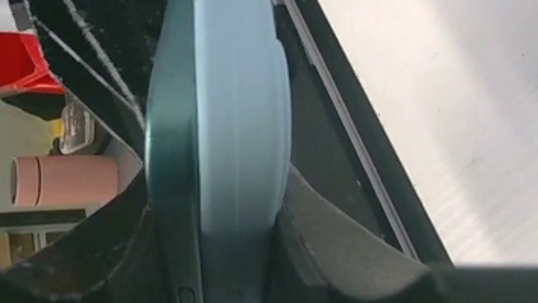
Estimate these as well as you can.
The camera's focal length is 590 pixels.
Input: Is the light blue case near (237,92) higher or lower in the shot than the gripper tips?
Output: The light blue case near (237,92) is higher in the shot.
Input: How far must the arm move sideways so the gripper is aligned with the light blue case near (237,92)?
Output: About 3 mm to the right, I think.
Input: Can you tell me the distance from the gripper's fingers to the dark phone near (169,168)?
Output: Around 61 mm, I'd say.
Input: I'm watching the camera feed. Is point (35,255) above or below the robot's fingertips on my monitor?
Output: In the photo, point (35,255) is below the robot's fingertips.
